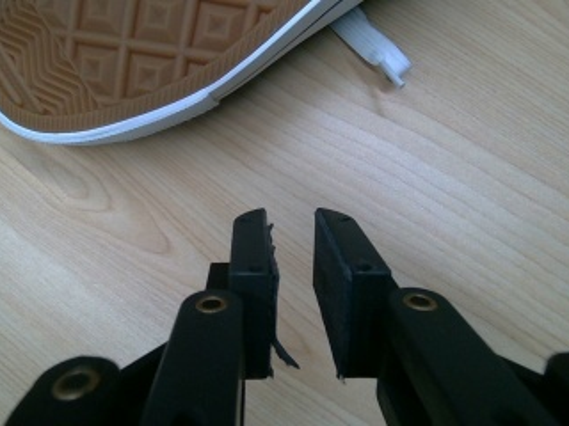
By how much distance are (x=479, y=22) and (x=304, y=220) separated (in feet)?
0.474

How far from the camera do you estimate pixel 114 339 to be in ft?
0.559

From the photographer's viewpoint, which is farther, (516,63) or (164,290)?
(516,63)

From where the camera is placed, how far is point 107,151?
188 millimetres

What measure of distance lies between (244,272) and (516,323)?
158mm

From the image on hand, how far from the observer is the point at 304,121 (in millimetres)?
197

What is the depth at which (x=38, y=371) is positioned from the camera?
16.6cm

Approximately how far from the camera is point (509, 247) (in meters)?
0.189

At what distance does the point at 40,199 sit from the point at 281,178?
0.393 ft

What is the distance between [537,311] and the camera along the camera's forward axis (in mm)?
184

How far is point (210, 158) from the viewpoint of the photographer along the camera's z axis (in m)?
0.190

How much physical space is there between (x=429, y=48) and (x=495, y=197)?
0.085 m

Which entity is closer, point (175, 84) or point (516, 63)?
point (175, 84)

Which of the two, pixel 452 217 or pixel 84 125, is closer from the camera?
pixel 84 125

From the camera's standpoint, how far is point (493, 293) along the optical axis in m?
0.184

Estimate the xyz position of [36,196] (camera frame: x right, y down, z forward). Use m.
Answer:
(-0.123, -0.008, 0.182)

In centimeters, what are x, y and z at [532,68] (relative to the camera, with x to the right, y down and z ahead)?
(12.8, -7.5, 20.9)
